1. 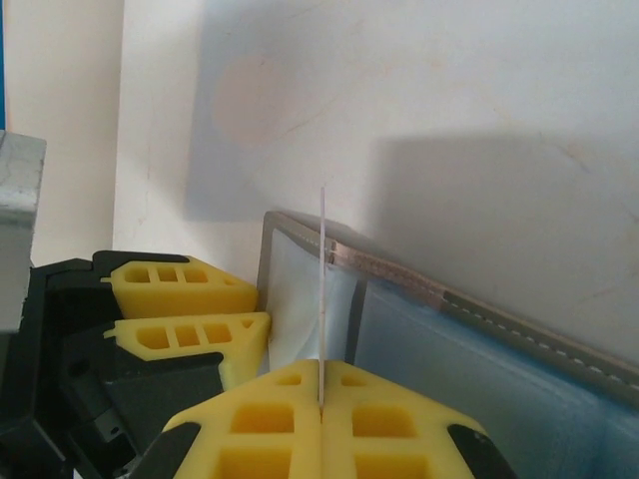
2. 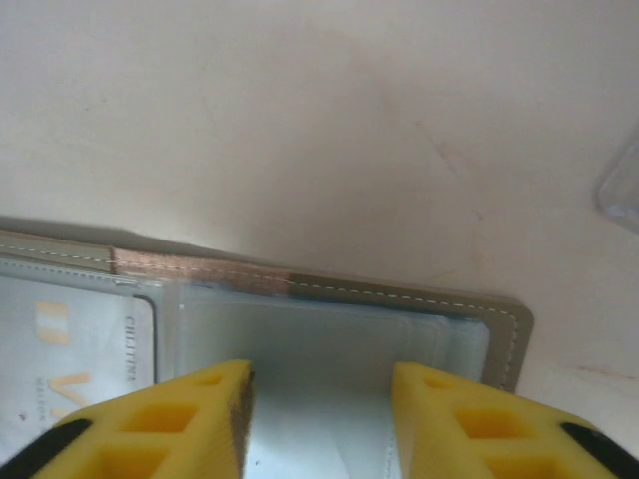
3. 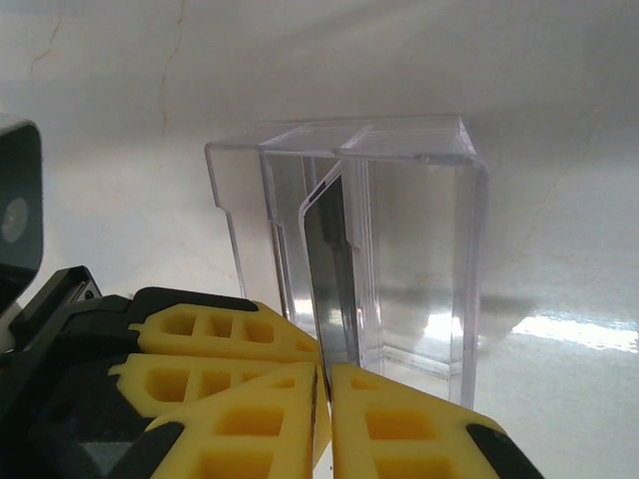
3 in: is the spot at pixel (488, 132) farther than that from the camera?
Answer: Yep.
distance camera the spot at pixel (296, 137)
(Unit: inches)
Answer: 6.4 in.
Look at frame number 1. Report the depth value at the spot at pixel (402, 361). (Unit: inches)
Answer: 4.4 in.
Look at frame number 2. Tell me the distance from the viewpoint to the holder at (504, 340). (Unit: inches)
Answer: 3.7 in.
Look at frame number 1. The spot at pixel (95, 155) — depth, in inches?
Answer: 23.3 in.
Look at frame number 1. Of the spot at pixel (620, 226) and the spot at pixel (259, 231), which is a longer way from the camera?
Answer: The spot at pixel (259, 231).
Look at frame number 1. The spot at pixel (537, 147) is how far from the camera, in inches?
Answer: 3.3 in.
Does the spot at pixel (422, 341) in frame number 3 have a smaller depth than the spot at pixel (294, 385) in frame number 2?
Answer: Nope.
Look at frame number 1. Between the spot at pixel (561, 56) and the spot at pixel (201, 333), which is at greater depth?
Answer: The spot at pixel (201, 333).
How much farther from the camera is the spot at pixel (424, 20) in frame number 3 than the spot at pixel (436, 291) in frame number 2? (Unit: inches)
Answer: 1.2 in.
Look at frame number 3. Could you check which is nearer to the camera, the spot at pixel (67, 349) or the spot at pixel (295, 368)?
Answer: The spot at pixel (295, 368).
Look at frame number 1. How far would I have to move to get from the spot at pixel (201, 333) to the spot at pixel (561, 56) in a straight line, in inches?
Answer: 5.3 in.
